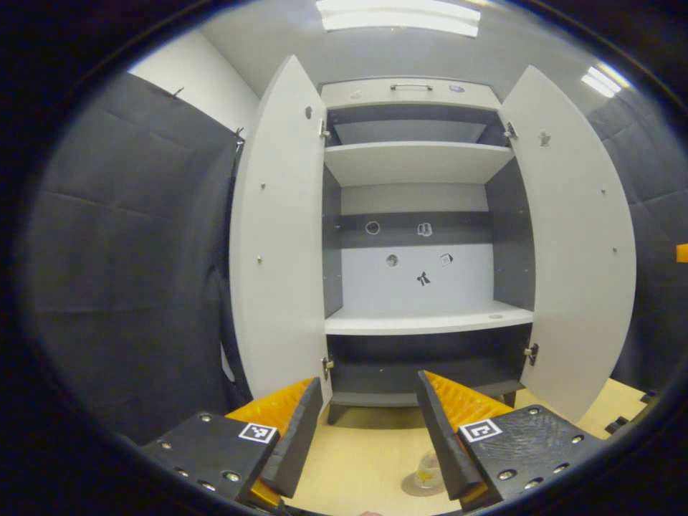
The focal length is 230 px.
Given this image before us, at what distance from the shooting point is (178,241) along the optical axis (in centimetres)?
83.9

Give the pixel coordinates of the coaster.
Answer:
(413, 489)

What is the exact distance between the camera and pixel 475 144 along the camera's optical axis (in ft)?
1.382

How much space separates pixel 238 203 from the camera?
240 mm

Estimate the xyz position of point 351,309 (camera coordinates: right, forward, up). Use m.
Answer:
(0.023, 0.730, -0.190)

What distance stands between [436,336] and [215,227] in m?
1.153

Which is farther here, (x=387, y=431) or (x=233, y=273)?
(x=387, y=431)

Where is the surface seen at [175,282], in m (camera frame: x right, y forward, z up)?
(-0.743, 0.797, -0.117)

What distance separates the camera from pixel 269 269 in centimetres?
29.3

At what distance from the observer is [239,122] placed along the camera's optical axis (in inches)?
65.68

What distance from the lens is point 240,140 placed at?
1238 mm

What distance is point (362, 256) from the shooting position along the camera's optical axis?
73.0cm

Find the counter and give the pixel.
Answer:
(360, 466)

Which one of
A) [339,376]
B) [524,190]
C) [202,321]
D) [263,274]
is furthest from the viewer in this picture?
[202,321]

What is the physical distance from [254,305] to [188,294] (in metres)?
0.864

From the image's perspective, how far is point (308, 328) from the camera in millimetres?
391

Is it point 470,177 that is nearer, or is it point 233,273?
point 233,273

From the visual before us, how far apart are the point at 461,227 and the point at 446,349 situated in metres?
0.463

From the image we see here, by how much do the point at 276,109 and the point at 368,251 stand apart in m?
0.544
